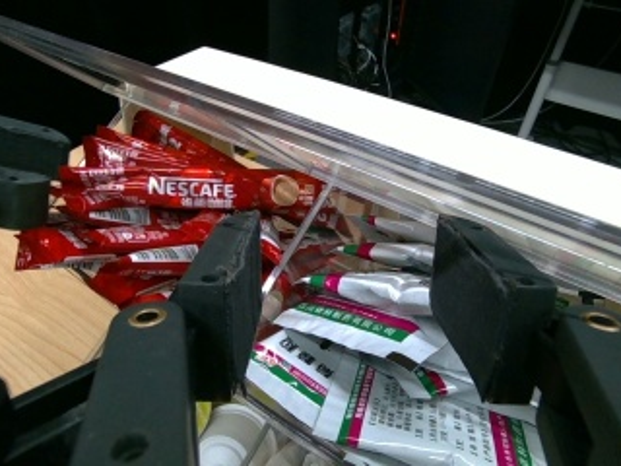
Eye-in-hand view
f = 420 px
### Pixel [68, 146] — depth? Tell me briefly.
Looks like 19.3 cm.

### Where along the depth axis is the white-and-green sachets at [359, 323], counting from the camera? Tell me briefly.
Approximately 16.1 cm.

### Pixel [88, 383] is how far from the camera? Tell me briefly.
Looks like 7.1 cm.

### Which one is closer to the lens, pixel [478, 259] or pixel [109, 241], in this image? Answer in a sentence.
Pixel [478, 259] is closer to the camera.

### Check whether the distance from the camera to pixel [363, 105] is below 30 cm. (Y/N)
Y

